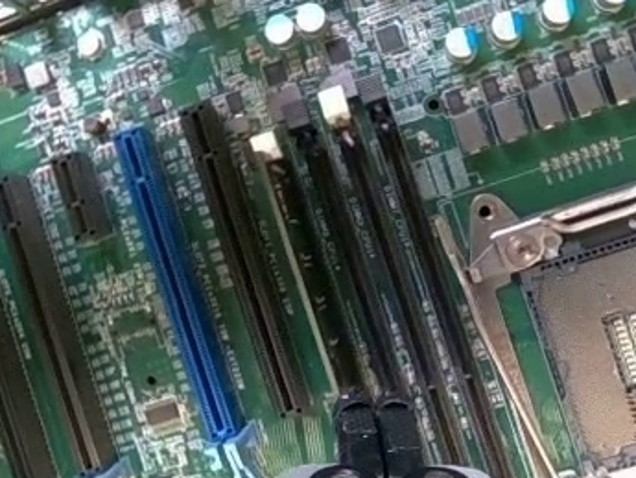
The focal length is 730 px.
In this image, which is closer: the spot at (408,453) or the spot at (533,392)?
The spot at (408,453).

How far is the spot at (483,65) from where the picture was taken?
Roughly 197 mm.

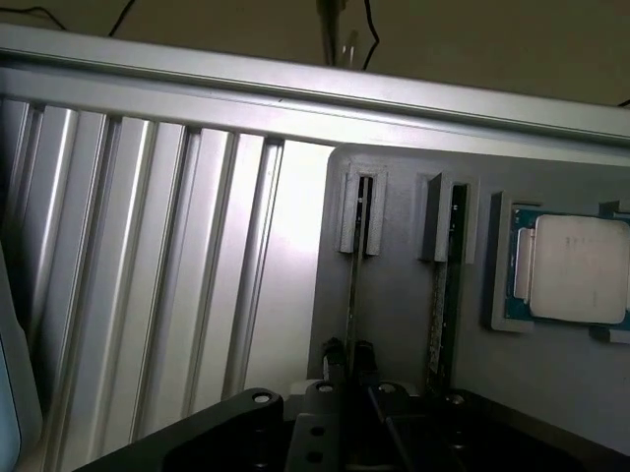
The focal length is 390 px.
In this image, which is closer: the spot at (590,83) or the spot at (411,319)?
The spot at (411,319).

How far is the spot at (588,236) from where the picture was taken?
Roughly 153 mm.

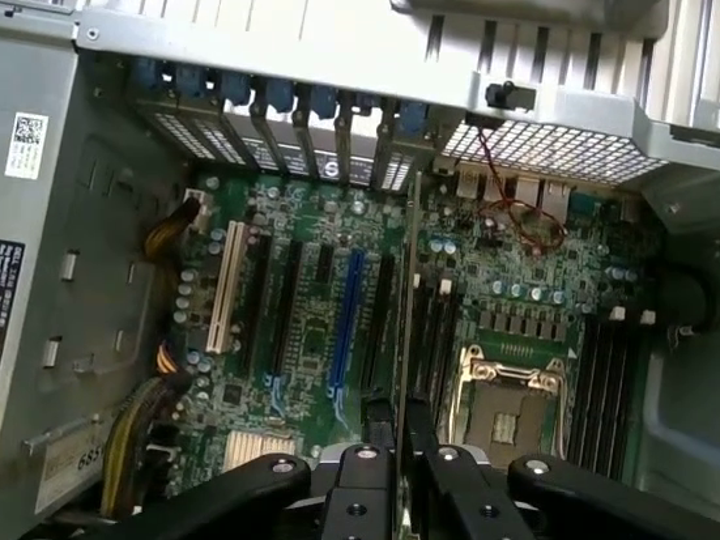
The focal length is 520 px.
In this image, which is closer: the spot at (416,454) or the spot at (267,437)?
The spot at (416,454).

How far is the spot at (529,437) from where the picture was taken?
Roughly 341 mm.

